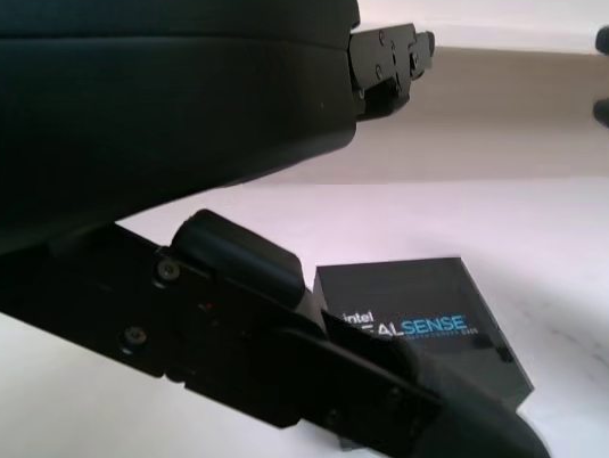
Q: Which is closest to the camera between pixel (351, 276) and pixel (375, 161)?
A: Pixel (351, 276)
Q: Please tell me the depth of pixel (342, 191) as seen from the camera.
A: 416 mm
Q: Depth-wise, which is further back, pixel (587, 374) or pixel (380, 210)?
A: Pixel (380, 210)
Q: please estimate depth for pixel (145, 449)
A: 210 mm
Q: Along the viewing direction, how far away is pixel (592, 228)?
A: 401 mm
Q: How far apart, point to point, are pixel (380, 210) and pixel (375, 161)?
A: 97 mm
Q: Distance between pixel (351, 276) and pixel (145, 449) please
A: 130 mm
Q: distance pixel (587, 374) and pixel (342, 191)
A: 238 mm
